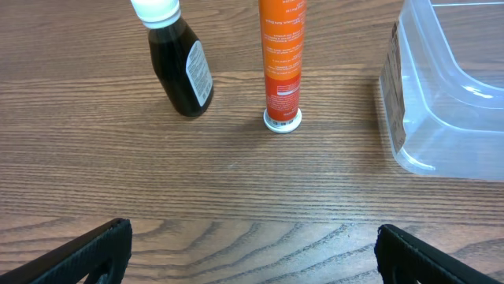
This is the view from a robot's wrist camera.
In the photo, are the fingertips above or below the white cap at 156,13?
Below
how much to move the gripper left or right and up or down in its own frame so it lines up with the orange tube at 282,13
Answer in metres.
0.016m right and 0.075m up
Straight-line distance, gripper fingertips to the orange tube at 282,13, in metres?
Approximately 0.113m
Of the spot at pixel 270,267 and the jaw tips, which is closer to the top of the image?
The jaw tips
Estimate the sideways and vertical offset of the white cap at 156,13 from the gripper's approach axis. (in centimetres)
6.3cm left and 7.5cm up
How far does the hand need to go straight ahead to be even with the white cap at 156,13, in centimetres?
Approximately 11.8cm
